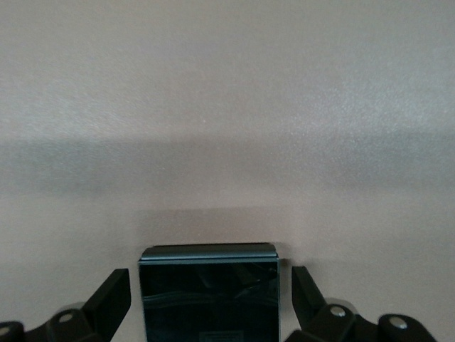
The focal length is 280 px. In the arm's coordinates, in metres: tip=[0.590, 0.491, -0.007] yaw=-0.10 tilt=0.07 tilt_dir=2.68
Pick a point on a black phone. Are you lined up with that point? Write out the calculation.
Black phone: pixel (210, 302)
Where the gripper would land: (211, 272)
Gap right in the image ≈ 0.002 m
Gap up in the image ≈ -0.003 m
Image right, in the arm's axes = (cos(yaw), sin(yaw)) = (cos(-0.10), sin(-0.10)) = (0.995, -0.100)
Image up, in the arm's axes = (-sin(yaw), cos(yaw)) = (0.100, 0.995)
Move = gap right × image right + gap up × image up = 0.002 × (0.995, -0.100) + (-0.003) × (0.100, 0.995) = (0.002, -0.003) m
New position = tip + move = (0.590, 0.491) + (0.002, -0.003) = (0.592, 0.488) m
Length of the move = √(0.002² + (-0.003)²) = 0.004 m
Lined up (within 0.02 m)? 0.004 < 0.02, so yes
